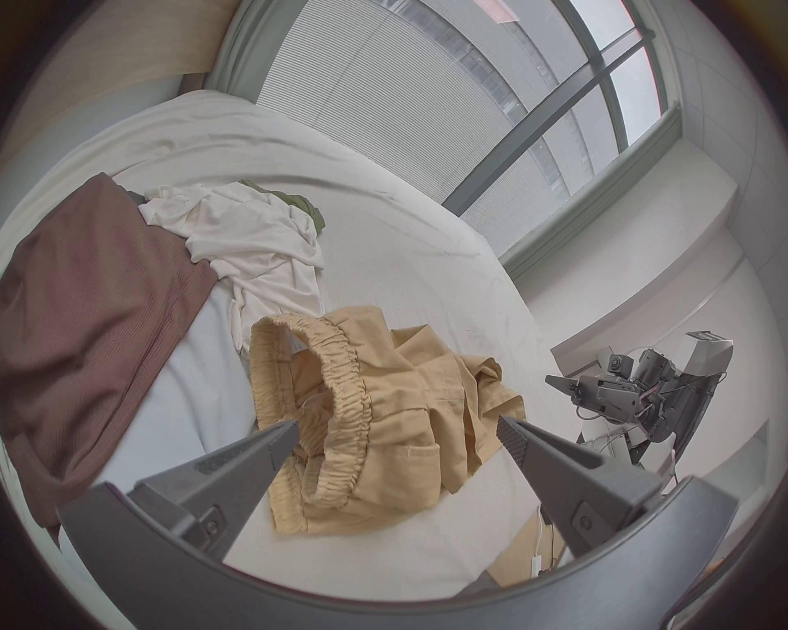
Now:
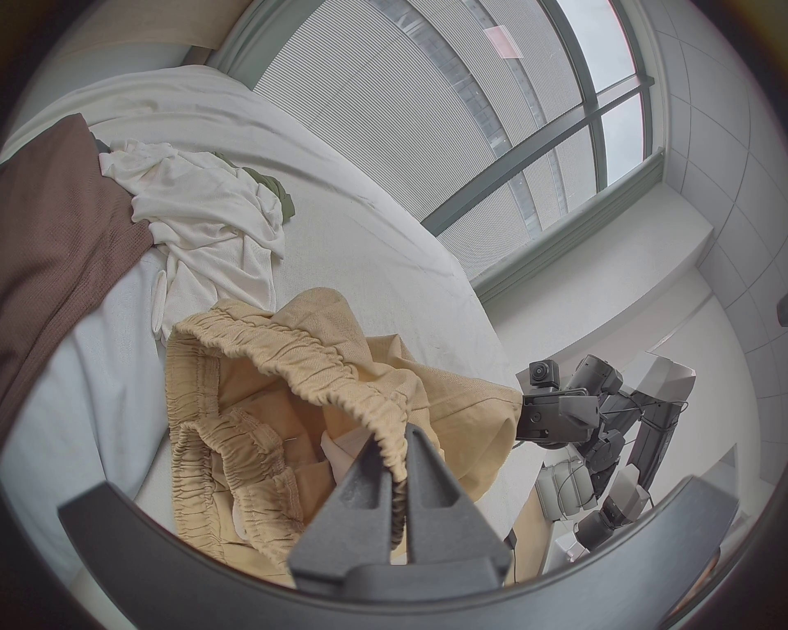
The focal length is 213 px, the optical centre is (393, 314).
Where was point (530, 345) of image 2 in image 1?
[566, 317]
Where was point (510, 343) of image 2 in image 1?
[545, 317]
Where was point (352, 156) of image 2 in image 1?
[365, 149]
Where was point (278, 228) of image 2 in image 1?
[314, 243]
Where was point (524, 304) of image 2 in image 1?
[556, 275]
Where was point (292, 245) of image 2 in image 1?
[328, 256]
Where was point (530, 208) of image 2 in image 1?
[554, 173]
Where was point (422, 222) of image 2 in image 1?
[444, 202]
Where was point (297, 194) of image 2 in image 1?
[322, 204]
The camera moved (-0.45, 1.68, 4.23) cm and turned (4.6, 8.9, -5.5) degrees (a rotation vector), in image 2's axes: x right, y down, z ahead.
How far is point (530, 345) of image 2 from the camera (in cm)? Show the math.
In image 1: (566, 317)
Lens distortion: too large to triangulate
Estimated depth: about 176.0 cm
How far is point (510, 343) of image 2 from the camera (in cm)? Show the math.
In image 1: (545, 317)
Lens distortion: too large to triangulate
Estimated depth: about 187.4 cm
